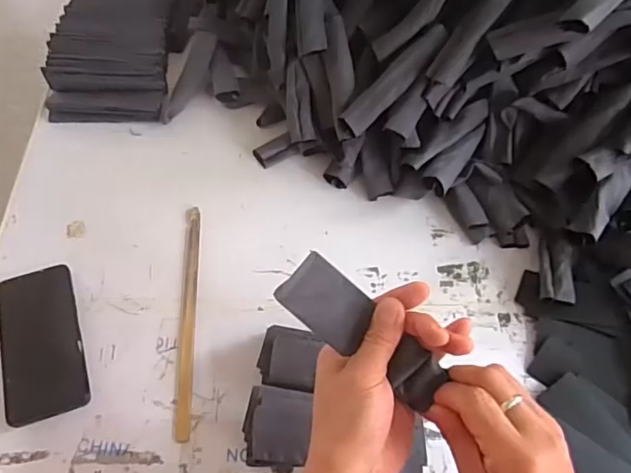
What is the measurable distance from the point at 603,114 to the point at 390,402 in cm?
46.1

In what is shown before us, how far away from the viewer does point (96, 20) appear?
754mm

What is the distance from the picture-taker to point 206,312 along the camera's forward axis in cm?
57.0

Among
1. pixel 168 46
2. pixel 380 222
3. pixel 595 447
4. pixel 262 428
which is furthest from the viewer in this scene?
pixel 168 46

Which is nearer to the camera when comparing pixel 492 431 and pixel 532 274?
pixel 492 431

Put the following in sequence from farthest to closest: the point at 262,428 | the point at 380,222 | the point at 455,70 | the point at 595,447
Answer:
the point at 380,222
the point at 455,70
the point at 595,447
the point at 262,428

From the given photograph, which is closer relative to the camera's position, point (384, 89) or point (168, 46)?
point (384, 89)

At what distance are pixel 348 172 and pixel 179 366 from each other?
0.309m

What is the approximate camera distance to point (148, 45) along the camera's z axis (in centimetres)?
72.8

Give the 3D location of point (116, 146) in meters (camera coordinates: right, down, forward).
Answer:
(-0.267, -0.121, 0.685)

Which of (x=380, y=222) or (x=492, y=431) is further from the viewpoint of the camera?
(x=380, y=222)

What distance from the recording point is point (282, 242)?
62.9 centimetres

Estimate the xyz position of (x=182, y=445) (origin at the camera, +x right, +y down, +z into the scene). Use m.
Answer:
(-0.129, 0.202, 0.499)

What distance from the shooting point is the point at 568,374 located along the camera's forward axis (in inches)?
21.93

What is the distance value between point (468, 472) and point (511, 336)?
28.6 cm

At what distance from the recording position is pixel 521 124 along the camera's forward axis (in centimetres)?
66.2

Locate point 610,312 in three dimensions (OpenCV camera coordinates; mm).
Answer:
(312, 81, 577)

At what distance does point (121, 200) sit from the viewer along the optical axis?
2.120 feet

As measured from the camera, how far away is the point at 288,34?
0.662 meters

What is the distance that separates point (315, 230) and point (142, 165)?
0.805 feet

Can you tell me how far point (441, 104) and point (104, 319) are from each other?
0.462 metres

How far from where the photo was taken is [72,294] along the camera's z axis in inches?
22.15

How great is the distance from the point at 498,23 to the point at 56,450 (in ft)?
2.106
